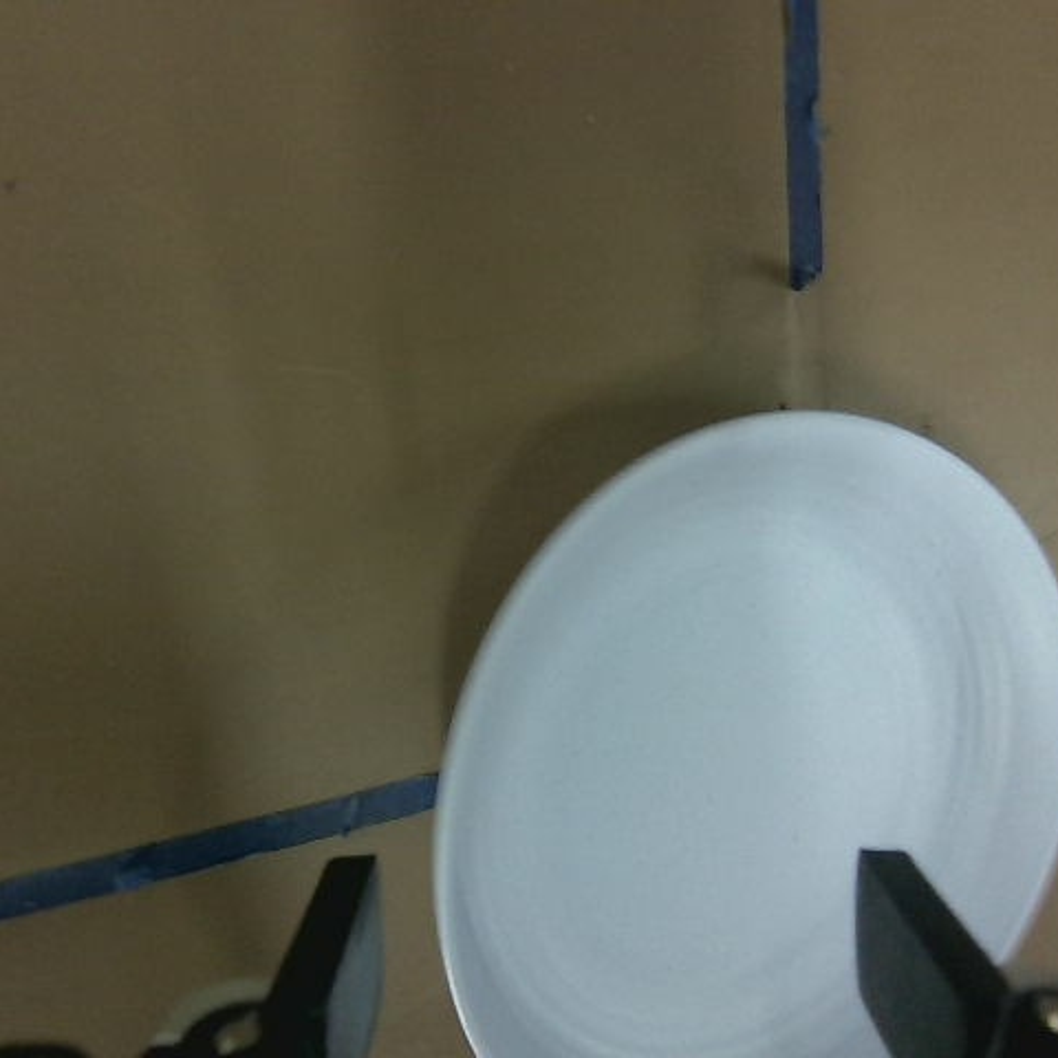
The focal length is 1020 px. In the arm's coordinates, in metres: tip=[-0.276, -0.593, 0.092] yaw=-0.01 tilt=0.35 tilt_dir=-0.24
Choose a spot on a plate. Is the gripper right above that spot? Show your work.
Plate: pixel (787, 651)
Spot straight below the gripper: (462, 709)
Gap right in the picture ≈ 0.097 m
Gap up in the picture ≈ -0.001 m
Picture right, in the arm's axes = (cos(yaw), sin(yaw)) = (cos(-0.01), sin(-0.01)) = (1.000, -0.010)
Picture up, in the arm's axes = (-sin(yaw), cos(yaw)) = (0.010, 1.000)
Move = gap right × picture right + gap up × picture up = 0.097 × (1.000, -0.010) + (-0.001) × (0.010, 1.000) = (0.097, -0.002) m
New position = tip + move = (-0.276, -0.593) + (0.097, -0.002) = (-0.179, -0.595) m
Length of the move = √(0.097² + (-0.002)²) = 0.097 m
Lined up (within 0.02 m)? 0.097 ≥ 0.02, so no
